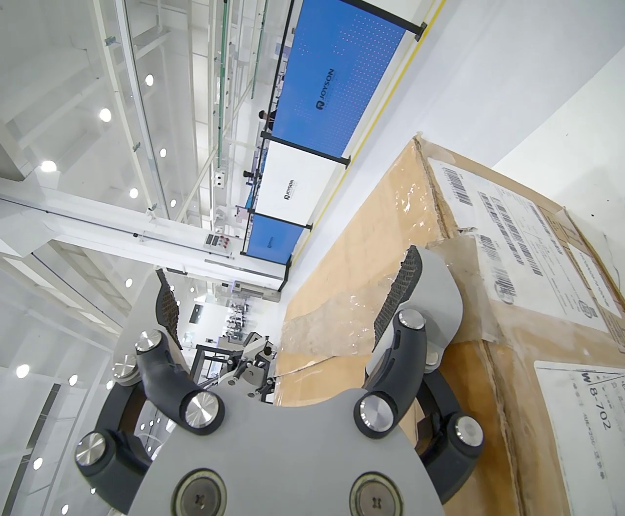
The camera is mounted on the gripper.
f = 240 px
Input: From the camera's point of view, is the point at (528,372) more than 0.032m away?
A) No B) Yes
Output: B)
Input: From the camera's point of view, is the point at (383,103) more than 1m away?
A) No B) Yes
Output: B)
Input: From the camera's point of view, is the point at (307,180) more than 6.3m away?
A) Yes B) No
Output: B)
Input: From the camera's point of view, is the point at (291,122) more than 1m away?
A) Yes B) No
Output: A)
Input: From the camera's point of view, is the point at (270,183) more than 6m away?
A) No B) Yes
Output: A)
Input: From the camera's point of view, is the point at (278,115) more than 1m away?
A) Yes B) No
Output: A)
